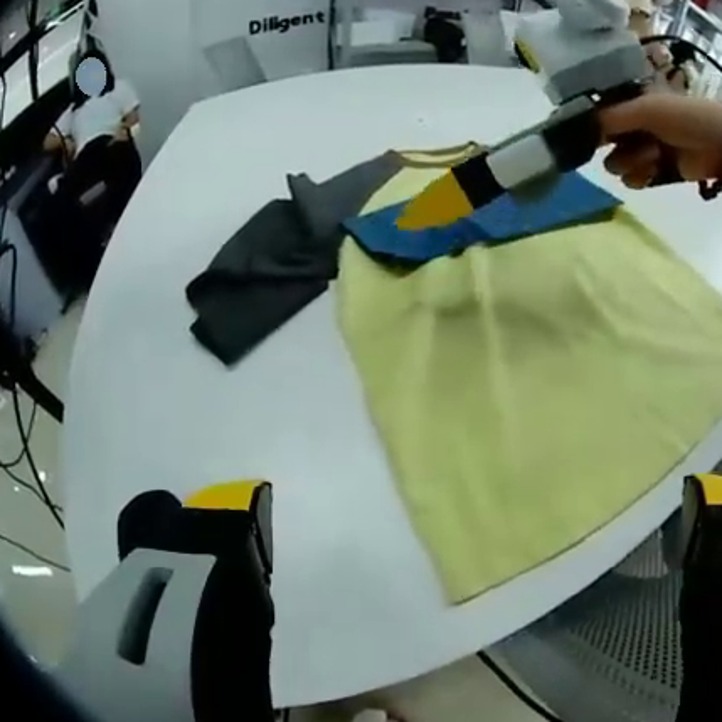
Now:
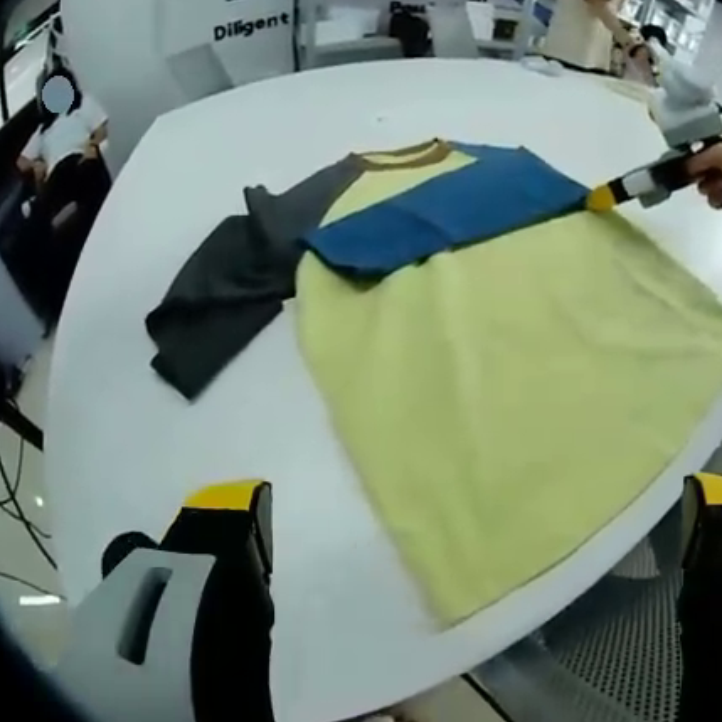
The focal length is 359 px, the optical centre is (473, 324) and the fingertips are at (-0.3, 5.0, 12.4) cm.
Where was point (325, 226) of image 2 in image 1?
[365, 215]
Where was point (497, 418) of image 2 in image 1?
[523, 404]
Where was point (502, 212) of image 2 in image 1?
[534, 214]
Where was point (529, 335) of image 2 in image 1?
[557, 329]
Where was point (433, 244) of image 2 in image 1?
[468, 239]
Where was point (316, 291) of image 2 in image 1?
[356, 274]
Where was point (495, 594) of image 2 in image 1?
[505, 575]
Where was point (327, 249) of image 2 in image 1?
[366, 236]
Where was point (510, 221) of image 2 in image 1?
[542, 223]
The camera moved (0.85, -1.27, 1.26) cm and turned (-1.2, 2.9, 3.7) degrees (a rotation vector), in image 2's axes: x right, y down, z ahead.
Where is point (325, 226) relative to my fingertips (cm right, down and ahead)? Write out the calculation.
Same point in image 1: (365, 215)
Lens distortion: too large to triangulate
Depth ~ 29.2 cm
Right of the camera ~ -13.2 cm
Down from the camera ~ -8.8 cm
Offset = (right, down, depth) - fingertips = (-13.2, -8.8, 29.2) - (-0.3, 5.0, 12.4) = (-12.9, -13.8, 16.8) cm
If I closed now, would that point be between the fingertips? no
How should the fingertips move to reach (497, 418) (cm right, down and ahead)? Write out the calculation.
Same point in image 1: (523, 404)
Lens distortion: small
Without the rotation = (523, 404) rotated by (1.2, -2.9, -3.7) degrees = (509, 393)
Disparity in y = 393 - 418 = -25 px
Pixels from centre = 393 - 324 = 69 px
Depth = (focal length * move down - pixels from centre * move ahead) / disparity = (359 * (-1.27) - 69 * 1.26) / (-25) = (-455.93 - 86.94) / (-25) = -542.87 / (-25) = 21.7 cm
Right of the camera = (x - centre x) * depth / focal length = (497 - 473) * 21.7 / 359 = 1.5 cm
Down from the camera = (y - centre y) * depth / focal length = (418 - 324) * 21.7 / 359 = 5.7 cm
Offset = (right, down, depth) - fingertips = (1.5, 5.7, 21.7) - (-0.3, 5.0, 12.4) = (1.8, 0.7, 9.3) cm
If I closed now, would that point be between the fingertips? no
